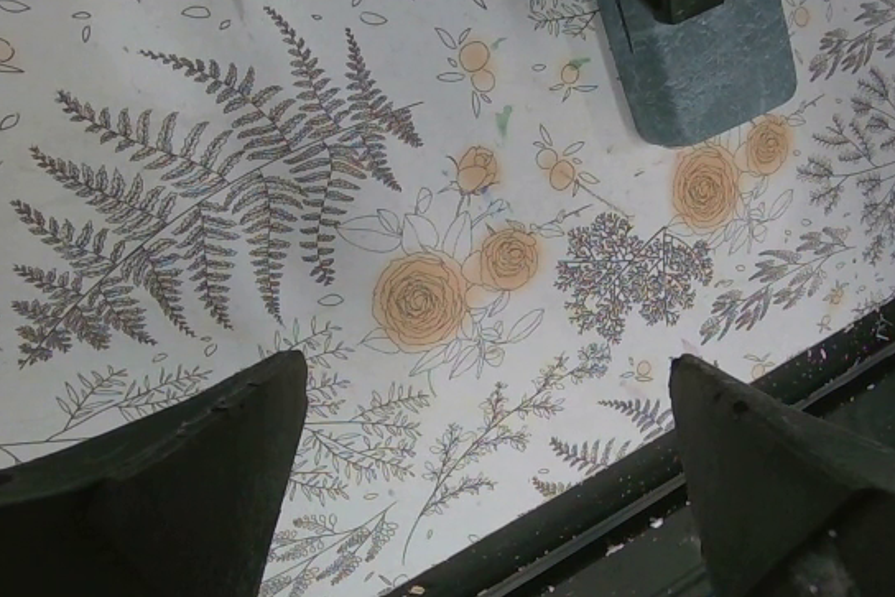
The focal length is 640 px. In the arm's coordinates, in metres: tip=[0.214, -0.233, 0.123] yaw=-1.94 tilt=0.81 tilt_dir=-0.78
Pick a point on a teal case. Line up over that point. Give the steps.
Teal case: pixel (706, 58)
Where the gripper would land: (375, 296)
Offset right in the image ~ 0.124 m
Offset up in the image ~ 0.095 m
Image right, in the arm's axes = (cos(yaw), sin(yaw)) = (cos(-1.94), sin(-1.94)) = (-0.361, -0.933)
Image up, in the arm's axes = (-sin(yaw), cos(yaw)) = (0.933, -0.361)
Move = offset right * image right + offset up * image up = 0.124 * (-0.361, -0.933) + 0.095 * (0.933, -0.361) = (0.044, -0.150) m
Goal = tip + move = (0.214, -0.233) + (0.044, -0.150) = (0.258, -0.383) m
Length of the move = sqrt(0.044**2 + (-0.150)**2) = 0.156 m
Lined up already (within 0.02 m)? 0.156 >= 0.02, so no
